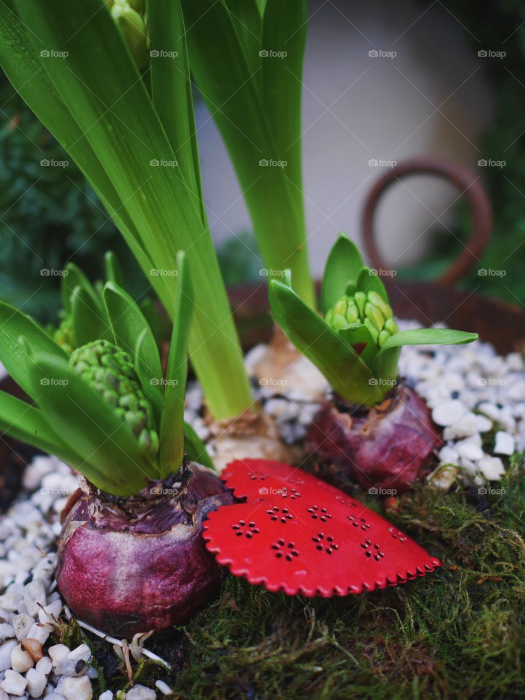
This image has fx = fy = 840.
**Question:** What would you say the width of the rusty metal ring handle is? Answer in a sentence.
**Answer:** From the image, the width of the rusty metal ring handle is estimated at 0.065 metres.

**Question:** What would you say the width of the bulb papery husk at pixel column 141, row 554 is? Answer in a sentence.
**Answer:** From the image, the width of the bulb papery husk at pixel column 141, row 554 is estimated at 0.057 metres.

**Question:** Could you work out the distance between the hyacinth flower bud at pixel column 118, row 388 and the rusty metal ring handle at pixel column 464, row 187? Answer in a sentence.
**Answer:** The distance separating the hyacinth flower bud at pixel column 118, row 388 and the rusty metal ring handle at pixel column 464, row 187 is roughly 0.254 metres.

**Question:** What is the direct line distance between the green leaf at pixel column 176, row 377 and the red ceramic heart at pixel column 308, row 535? Answer in a sentence.
**Answer:** The vector from the green leaf at pixel column 176, row 377 to the red ceramic heart at pixel column 308, row 535 has a length of 0.065 metres.

**Question:** What depth would a depth sensor at the camera report for the green leaf at pixel column 176, row 377? Answer in a sentence.
**Answer:** The green leaf at pixel column 176, row 377 has a depth from the camera of 0.259 metres.

**Question:** Tell me the actual length of the green leaf at pixel column 176, row 377. Answer in a sentence.
**Answer:** Physically, the green leaf at pixel column 176, row 377 is about 0.069 metres in length.

**Question:** how far away is the red ceramic heart from the camera in this shot
Answer in a sentence.
**Answer:** The camera is separated from the red ceramic heart by 0.266 metres.

